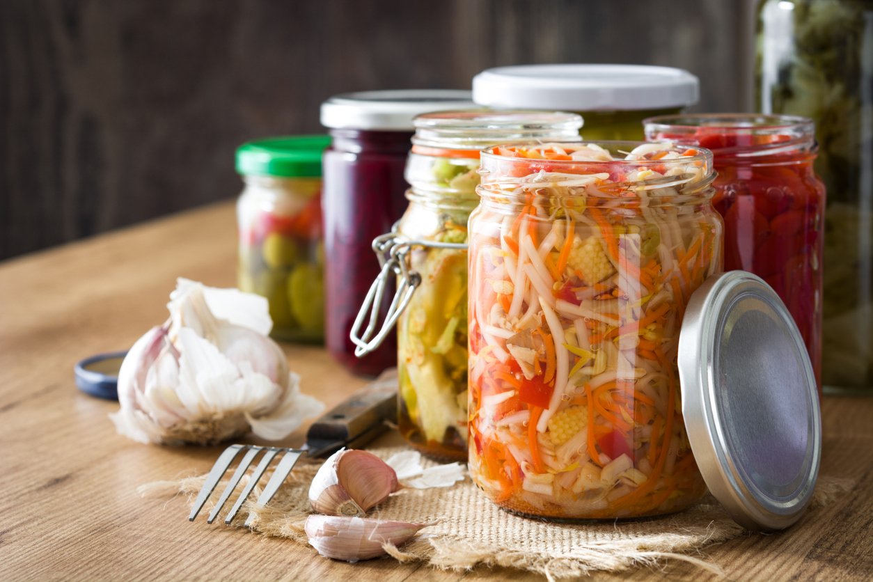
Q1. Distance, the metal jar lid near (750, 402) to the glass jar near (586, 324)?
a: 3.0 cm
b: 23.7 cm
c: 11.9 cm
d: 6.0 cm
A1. d

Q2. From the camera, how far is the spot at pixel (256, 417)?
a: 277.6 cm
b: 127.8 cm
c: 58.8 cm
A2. c

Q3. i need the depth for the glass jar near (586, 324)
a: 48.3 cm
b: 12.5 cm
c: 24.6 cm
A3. a

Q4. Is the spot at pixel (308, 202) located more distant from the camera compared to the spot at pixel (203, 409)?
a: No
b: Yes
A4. b

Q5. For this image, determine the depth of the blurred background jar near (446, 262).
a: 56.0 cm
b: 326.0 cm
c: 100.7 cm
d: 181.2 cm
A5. a

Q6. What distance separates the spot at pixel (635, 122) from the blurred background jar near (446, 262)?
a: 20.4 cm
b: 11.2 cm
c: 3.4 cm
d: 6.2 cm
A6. b

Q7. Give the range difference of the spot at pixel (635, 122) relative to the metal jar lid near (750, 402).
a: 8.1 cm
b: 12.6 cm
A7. b

